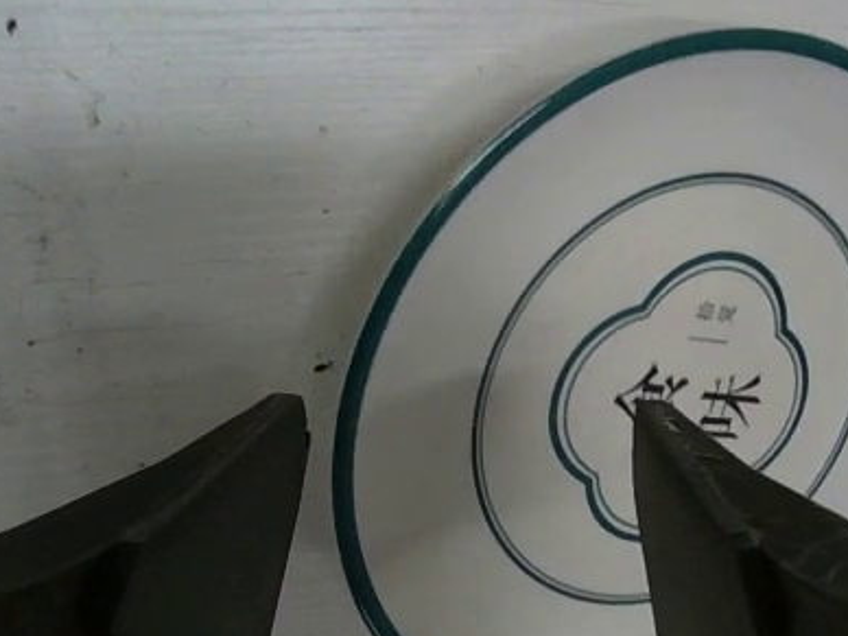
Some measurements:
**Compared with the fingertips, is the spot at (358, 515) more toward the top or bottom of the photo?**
The spot at (358, 515) is nearer the bottom of the photo than the fingertips.

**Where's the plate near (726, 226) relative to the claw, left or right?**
Pretty sure it's right.

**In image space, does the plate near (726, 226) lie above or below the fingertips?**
The plate near (726, 226) appears above the fingertips in the frame.

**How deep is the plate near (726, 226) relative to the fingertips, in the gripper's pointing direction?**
I'd say 2.9in.

